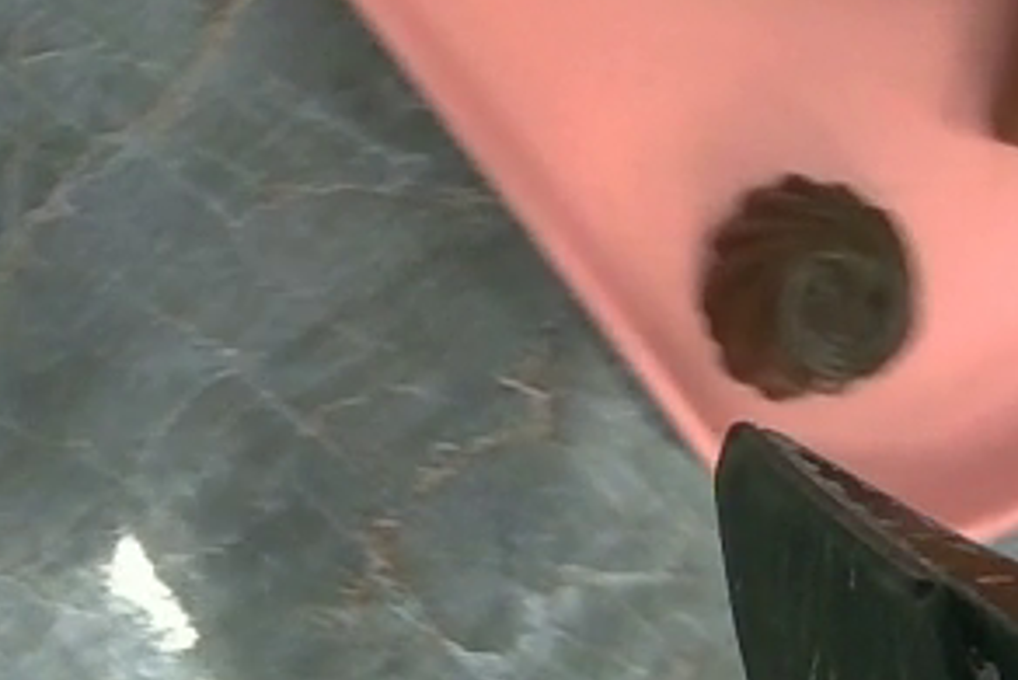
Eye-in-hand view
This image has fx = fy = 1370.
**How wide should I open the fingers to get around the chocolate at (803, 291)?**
2.6 cm

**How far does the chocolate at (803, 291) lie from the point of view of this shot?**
17.1 cm

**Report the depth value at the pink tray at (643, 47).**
18.1 cm

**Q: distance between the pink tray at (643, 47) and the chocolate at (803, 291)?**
3.8 cm

